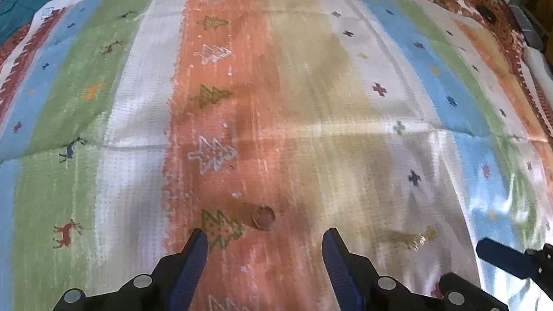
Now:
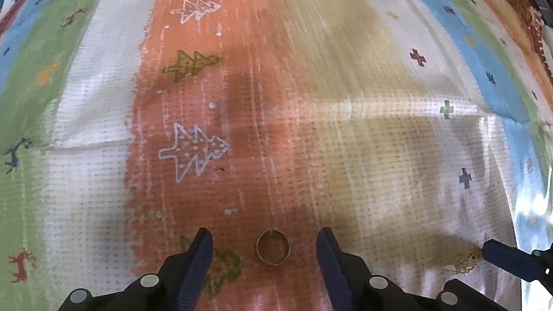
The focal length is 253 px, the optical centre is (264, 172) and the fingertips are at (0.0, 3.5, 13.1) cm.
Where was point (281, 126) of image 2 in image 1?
[272, 140]
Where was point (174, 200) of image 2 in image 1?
[198, 185]
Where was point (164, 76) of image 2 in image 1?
[191, 103]
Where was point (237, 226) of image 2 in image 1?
[241, 204]
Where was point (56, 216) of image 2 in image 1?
[106, 194]
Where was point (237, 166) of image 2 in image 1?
[242, 165]
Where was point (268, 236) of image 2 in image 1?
[261, 211]
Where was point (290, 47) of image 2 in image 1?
[280, 85]
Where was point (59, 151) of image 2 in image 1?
[112, 149]
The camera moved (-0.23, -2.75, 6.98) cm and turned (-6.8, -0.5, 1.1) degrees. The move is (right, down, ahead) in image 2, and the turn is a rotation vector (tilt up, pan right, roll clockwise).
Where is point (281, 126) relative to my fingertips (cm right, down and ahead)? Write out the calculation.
In image 1: (272, 140)
Lens distortion: small
Without the rotation = (272, 140) rotated by (6.8, 0.5, -1.1) degrees = (273, 109)
Parallax in y = 109 - 126 = -17 px
Pixels from centre = 109 - 172 = -63 px
Depth = (focal length · move down - pixels from centre · move ahead) / parallax = (253 · (-2.75) - (-63) · 6.98) / (-17) = (-695.75 - (-439.74)) / (-17) = -256.01 / (-17) = 15.1 cm
Right of the camera = (x - centre x) · depth / focal length = (281 - 264) · 15.1 / 253 = 1.0 cm
Down from the camera = (y - centre y) · depth / focal length = (126 - 172) · 15.1 / 253 = -2.7 cm
Offset = (right, down, depth) - fingertips = (1.0, -2.7, 15.1) - (0.0, 3.5, 13.1) = (1.0, -6.2, 2.0) cm
Would closing now pinch that exact spot? no
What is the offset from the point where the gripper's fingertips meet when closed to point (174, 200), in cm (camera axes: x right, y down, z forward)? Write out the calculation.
In image 1: (198, 185)
Lens distortion: small
Without the rotation = (198, 185) rotated by (6.8, 0.5, -1.1) degrees = (200, 156)
Parallax in y = 156 - 200 = -44 px
Pixels from centre = 156 - 172 = -16 px
Depth = (focal length · move down - pixels from centre · move ahead) / parallax = (253 · (-2.75) - (-16) · 6.98) / (-44) = (-695.75 - (-111.68)) / (-44) = -584.07 / (-44) = 13.3 cm
Right of the camera ≈ -5.0 cm
Down from the camera ≈ 1.5 cm
Offset = (right, down, depth) - fingertips = (-5.0, 1.5, 13.3) - (0.0, 3.5, 13.1) = (-5.0, -2.0, 0.2) cm
Would closing now pinch that exact spot? maybe
